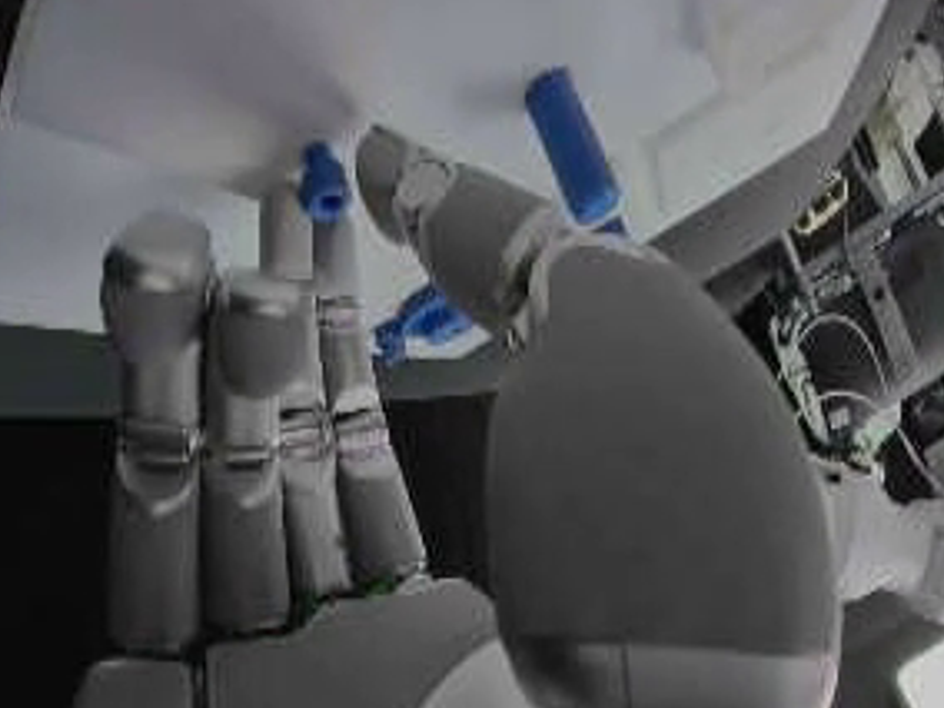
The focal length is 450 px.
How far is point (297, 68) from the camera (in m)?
0.100
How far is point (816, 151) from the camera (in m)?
0.308
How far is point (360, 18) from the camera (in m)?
0.096
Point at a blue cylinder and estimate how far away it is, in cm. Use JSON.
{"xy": [576, 154], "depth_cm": 12.0}
